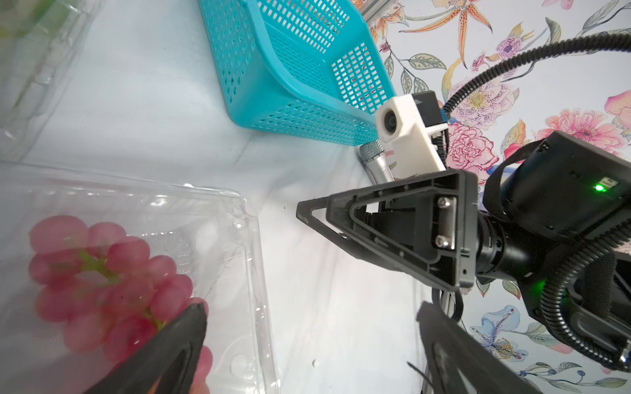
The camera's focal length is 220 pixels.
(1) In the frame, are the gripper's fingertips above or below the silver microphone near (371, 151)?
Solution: In the frame, the gripper's fingertips are below the silver microphone near (371, 151).
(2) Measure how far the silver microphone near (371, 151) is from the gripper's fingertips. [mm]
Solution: Measured at the fingertips, my distance to the silver microphone near (371, 151) is 378 millimetres.
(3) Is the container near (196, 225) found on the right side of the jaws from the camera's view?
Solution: No.
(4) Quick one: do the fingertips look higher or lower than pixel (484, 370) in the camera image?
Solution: The fingertips are higher in the camera image.
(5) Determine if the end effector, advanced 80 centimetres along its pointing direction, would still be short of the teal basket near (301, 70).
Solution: No.
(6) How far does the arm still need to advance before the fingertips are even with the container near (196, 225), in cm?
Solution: The container near (196, 225) lies ahead of the gripper tips, along the gripper axis, by 8.8 centimetres.
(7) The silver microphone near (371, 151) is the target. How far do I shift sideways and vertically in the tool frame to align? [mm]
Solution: The sideways and vertical offset from the gripper's axis to the silver microphone near (371, 151) is 115 millimetres to the right and 40 millimetres down.
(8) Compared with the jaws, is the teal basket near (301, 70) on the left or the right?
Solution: Relative to the gripper, the teal basket near (301, 70) is on the left.
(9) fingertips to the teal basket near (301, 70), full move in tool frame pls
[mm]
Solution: In gripper coordinates, the offset from the fingertips to the teal basket near (301, 70) is 20 millimetres to the left, 91 millimetres up and 375 millimetres forward.
